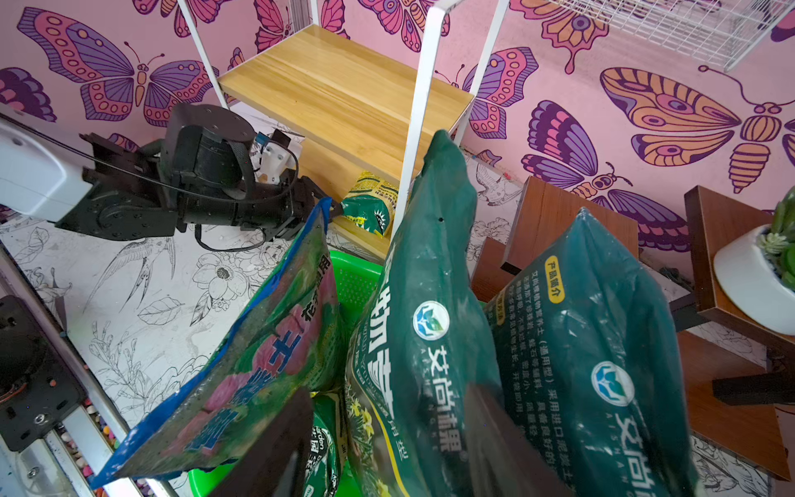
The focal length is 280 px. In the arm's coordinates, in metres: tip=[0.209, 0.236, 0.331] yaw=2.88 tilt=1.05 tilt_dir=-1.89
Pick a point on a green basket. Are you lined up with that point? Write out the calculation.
Green basket: at (357, 275)
Going straight down, the gripper lands at: (379, 419)
Error right in the image ≈ -0.026 m
Error up in the image ≈ 0.173 m
Image right, in the arm's axes = (cos(yaw), sin(yaw)) = (cos(2.88), sin(2.88)) = (-0.966, 0.259)
Image up, in the arm's axes = (-sin(yaw), cos(yaw)) = (-0.259, -0.966)
Move = error right × image right + error up × image up = -0.026 × (-0.966, 0.259) + 0.173 × (-0.259, -0.966) = (-0.020, -0.174) m
New position = tip + move = (0.209, 0.236) + (-0.020, -0.174) = (0.189, 0.062) m
Distance to move = √((-0.020)² + (-0.174)²) = 0.175 m
Lined up (within 0.02 m)? 0.175 ≥ 0.02, so no
